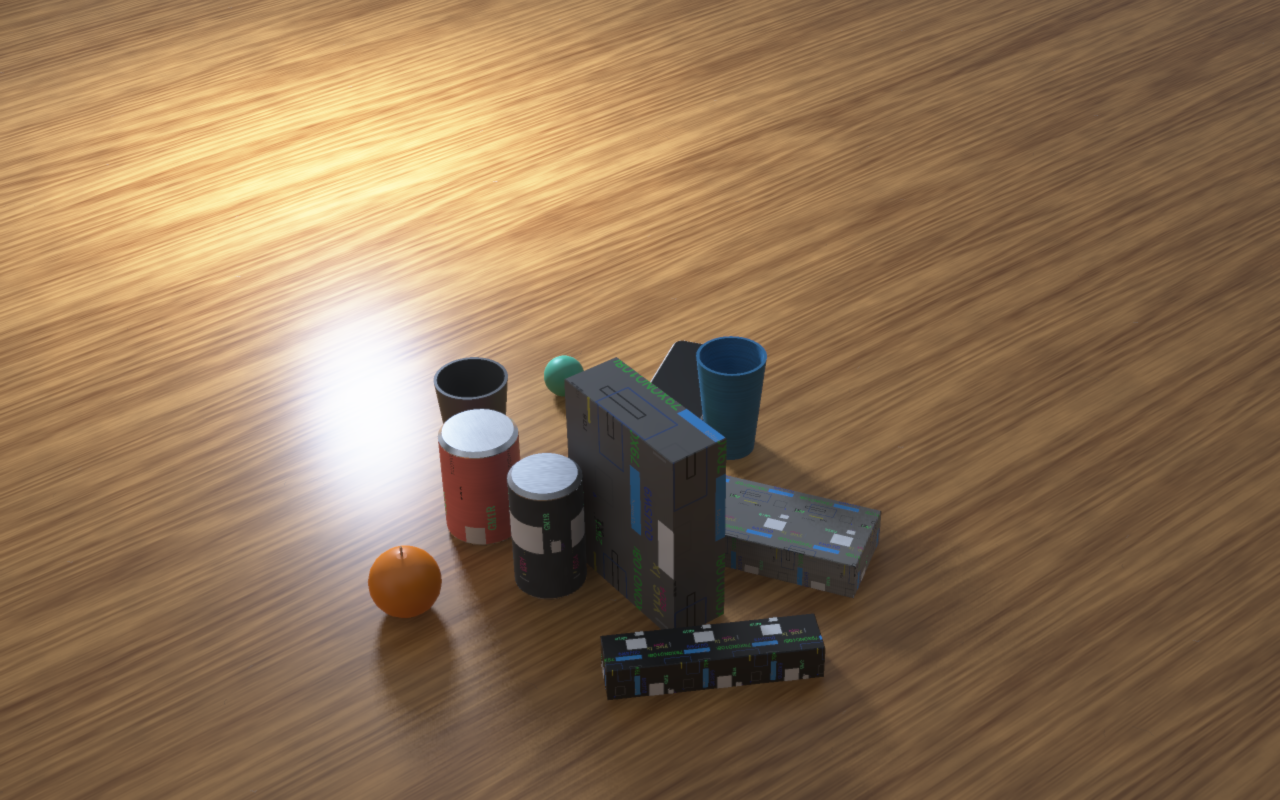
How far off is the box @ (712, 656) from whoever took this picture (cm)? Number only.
148

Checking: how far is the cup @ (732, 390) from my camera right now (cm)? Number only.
170

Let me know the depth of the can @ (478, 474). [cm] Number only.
160

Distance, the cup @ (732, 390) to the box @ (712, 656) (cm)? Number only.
31

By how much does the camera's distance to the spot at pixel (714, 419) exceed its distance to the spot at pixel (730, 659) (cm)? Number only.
25

